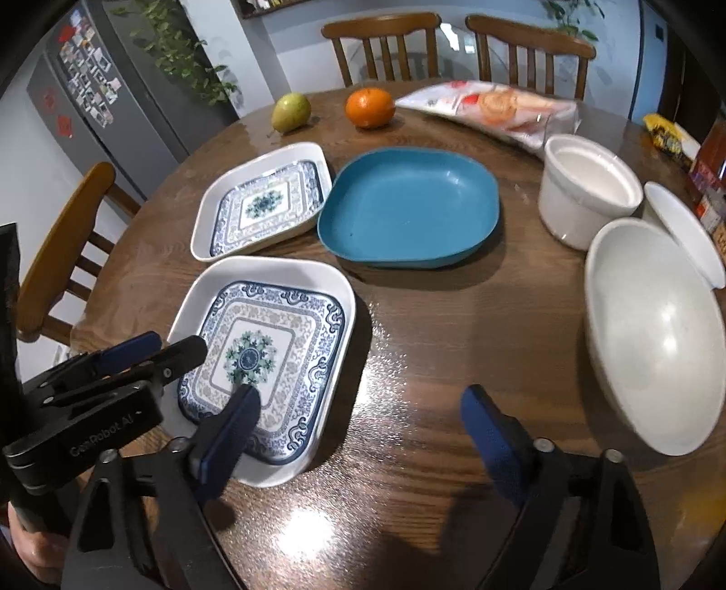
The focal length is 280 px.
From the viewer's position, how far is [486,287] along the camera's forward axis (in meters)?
0.17

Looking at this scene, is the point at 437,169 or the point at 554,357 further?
the point at 437,169

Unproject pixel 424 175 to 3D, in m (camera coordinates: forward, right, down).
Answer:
(0.223, 0.056, -0.119)

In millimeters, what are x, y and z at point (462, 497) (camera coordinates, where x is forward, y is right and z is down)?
(118, 54, 100)

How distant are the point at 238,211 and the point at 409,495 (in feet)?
0.96

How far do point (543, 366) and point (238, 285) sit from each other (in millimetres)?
229

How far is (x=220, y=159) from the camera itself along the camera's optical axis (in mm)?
369

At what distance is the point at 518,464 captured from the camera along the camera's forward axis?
0.06 meters

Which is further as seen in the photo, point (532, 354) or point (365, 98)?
point (365, 98)

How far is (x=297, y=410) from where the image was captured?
158 mm

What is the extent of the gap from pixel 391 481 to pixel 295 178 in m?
0.28

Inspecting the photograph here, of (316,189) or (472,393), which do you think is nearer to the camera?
(472,393)

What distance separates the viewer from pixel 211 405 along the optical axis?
17.0 centimetres

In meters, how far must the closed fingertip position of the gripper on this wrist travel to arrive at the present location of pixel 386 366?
0.04

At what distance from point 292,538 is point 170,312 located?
0.22 metres

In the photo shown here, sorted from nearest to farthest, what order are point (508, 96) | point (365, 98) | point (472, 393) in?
point (472, 393) → point (508, 96) → point (365, 98)

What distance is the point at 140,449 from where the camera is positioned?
164 millimetres

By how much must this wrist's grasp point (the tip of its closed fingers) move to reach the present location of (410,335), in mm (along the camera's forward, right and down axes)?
(39, 29, -22)

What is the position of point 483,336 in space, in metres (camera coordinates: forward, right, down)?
(0.158, 0.074, 0.016)

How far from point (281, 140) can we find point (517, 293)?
36.6cm

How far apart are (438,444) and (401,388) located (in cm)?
3.9

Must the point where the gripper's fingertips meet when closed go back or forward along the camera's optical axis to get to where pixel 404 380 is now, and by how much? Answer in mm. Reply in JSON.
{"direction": "forward", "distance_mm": 27}

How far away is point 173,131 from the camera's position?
0.77 meters

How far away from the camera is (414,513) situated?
0.12 m

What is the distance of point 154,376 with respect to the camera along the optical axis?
109 mm

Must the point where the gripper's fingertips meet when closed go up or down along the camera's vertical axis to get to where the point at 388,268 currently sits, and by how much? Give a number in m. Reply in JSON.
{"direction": "up", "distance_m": 0.066}

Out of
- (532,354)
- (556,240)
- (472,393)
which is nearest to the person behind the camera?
(472,393)
